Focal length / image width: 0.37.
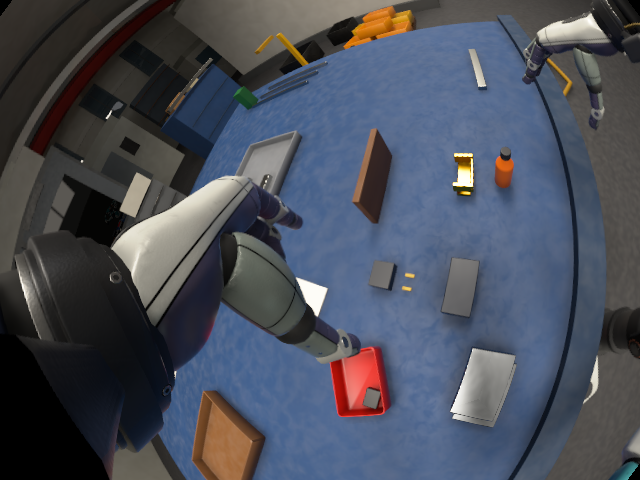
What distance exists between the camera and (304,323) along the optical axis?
0.10 metres

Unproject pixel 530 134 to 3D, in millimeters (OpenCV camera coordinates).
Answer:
(558, -280, 400)

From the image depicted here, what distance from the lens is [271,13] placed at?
3171 mm

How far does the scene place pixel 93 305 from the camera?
2.8 centimetres

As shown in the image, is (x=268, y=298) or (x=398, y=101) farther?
(x=398, y=101)

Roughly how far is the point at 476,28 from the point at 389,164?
0.94 meters

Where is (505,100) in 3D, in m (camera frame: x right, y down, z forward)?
(0.559, -0.421, 0.463)

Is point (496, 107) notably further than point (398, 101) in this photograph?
No

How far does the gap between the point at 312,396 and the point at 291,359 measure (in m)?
0.12

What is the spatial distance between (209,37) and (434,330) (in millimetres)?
6946

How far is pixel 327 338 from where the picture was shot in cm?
11.0

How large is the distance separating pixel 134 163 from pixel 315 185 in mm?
6750

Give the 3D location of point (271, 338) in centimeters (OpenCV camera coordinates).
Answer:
(-14.5, 29.5, 65.2)

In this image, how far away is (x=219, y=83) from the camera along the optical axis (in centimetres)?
273.8

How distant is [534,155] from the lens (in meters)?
0.39

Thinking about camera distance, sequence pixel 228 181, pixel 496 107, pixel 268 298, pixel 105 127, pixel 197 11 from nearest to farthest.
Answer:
1. pixel 268 298
2. pixel 228 181
3. pixel 496 107
4. pixel 197 11
5. pixel 105 127

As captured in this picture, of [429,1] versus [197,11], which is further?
[197,11]

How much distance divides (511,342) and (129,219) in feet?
13.57

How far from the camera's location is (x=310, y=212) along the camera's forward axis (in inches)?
29.15

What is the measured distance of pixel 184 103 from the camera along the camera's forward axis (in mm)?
2415

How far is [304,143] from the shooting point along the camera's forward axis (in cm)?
90.2

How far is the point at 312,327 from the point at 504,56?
1.07m

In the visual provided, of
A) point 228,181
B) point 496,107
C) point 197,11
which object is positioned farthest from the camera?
point 197,11
